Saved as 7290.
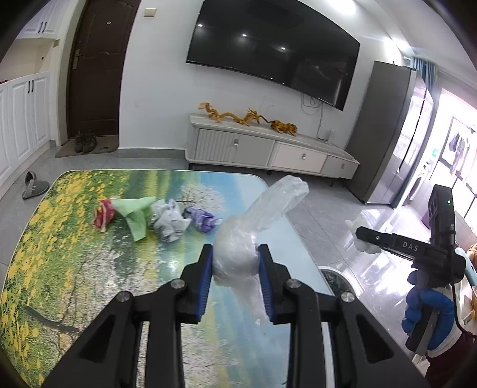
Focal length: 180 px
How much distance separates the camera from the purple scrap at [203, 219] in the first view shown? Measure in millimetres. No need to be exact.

Around 293 millimetres

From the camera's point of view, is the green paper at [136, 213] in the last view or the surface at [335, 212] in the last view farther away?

The surface at [335, 212] in the last view

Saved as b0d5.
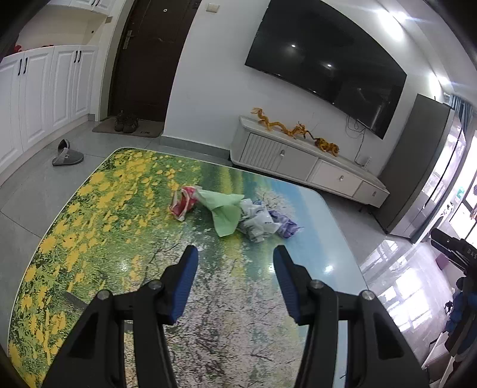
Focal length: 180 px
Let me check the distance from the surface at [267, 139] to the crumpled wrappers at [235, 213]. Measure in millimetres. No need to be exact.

Around 1042 millimetres

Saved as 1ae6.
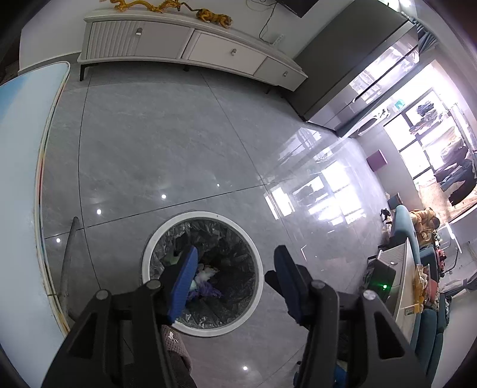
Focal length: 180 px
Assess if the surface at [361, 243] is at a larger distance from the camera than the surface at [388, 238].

Nope

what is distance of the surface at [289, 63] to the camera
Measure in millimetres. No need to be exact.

Around 1186 millimetres

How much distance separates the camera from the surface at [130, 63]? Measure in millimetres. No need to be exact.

Around 804 millimetres

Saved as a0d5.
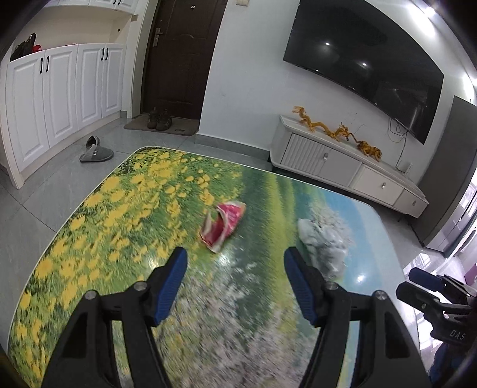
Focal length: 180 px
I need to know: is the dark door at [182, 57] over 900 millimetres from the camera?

Yep

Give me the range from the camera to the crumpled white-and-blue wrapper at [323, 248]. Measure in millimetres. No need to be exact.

Around 196 millimetres

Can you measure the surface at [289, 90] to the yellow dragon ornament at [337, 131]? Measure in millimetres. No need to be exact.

Around 466 millimetres

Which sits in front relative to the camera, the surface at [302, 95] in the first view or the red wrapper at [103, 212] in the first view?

The red wrapper at [103, 212] in the first view

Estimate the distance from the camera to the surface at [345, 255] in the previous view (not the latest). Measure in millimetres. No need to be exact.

Around 1058 millimetres

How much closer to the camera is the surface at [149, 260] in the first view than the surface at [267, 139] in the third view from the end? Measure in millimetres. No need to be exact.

954 millimetres

